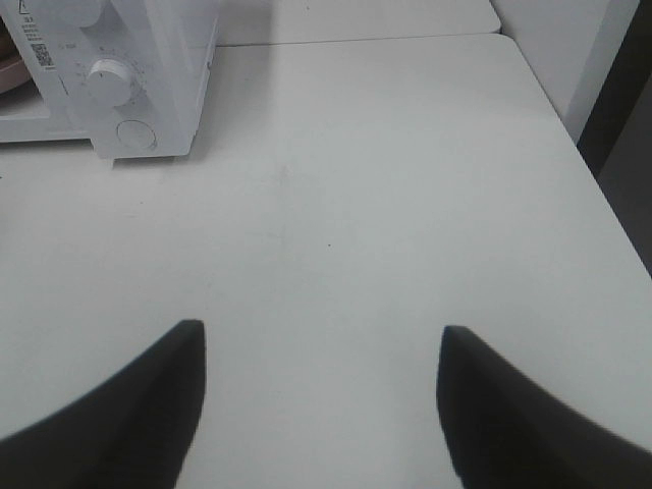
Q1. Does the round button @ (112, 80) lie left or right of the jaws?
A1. That's left.

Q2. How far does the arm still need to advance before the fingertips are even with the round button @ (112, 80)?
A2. 34.7cm forward.

